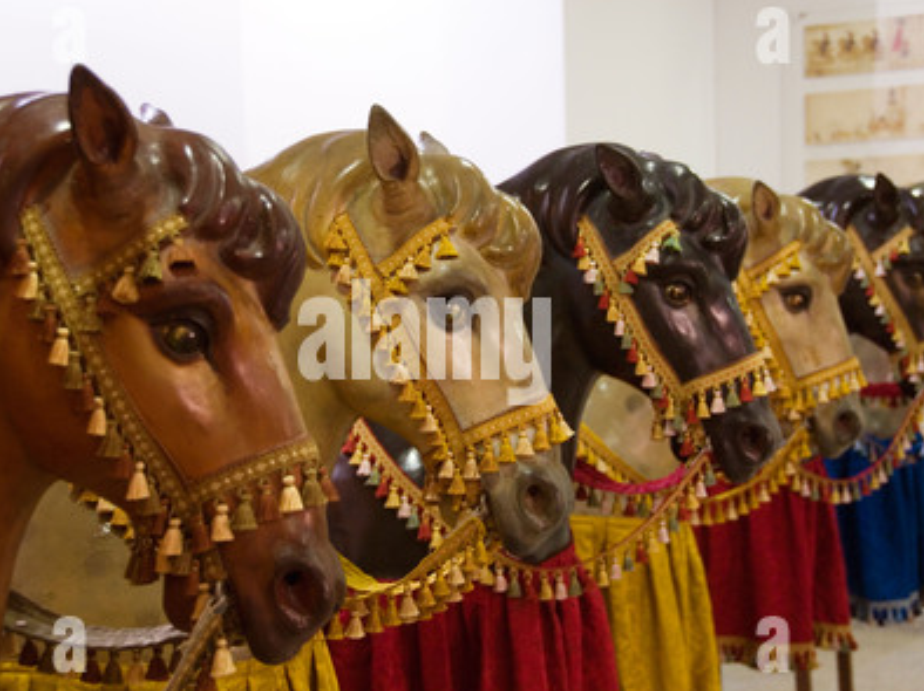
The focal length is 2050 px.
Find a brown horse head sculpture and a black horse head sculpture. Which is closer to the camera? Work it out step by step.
Brown horse head sculpture: pixel (444, 308), depth ~ 244.4 cm
Black horse head sculpture: pixel (648, 293), depth ~ 294.4 cm
Depths: 244.4 < 294.4
Closer: brown horse head sculpture
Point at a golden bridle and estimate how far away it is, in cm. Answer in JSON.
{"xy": [127, 436], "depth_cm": 184.5}
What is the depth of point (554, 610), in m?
3.040
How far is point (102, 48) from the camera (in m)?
2.826
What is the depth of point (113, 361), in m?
1.837
